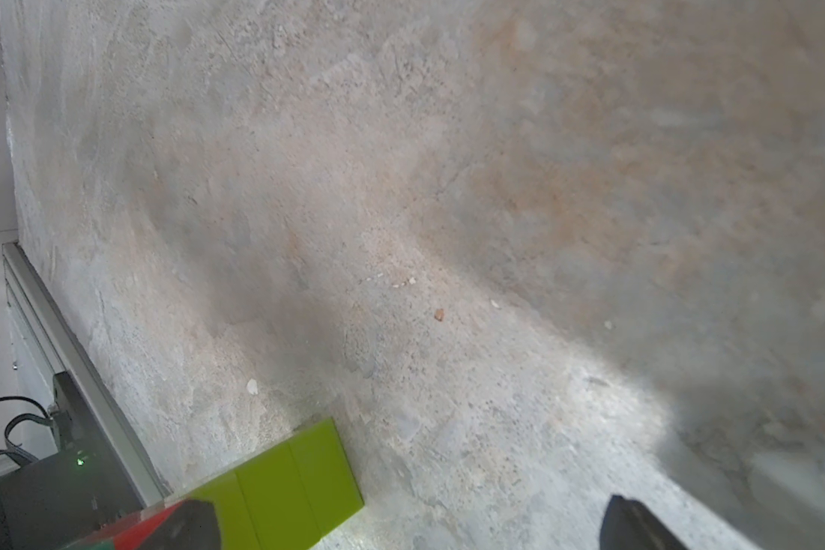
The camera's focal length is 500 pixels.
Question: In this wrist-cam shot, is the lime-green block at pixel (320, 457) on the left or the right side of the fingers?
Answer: To grasp the lime-green block at pixel (320, 457), the jaws have to slide left.

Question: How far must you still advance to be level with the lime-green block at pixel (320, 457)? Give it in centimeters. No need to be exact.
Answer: For the fingertips to be even with the lime-green block at pixel (320, 457), the arm must advance 6 centimeters.

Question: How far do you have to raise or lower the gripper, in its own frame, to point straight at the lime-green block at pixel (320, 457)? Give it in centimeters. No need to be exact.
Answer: The up/down offset of the lime-green block at pixel (320, 457) from the tool axis, in gripper coordinates, is 6 centimeters down.

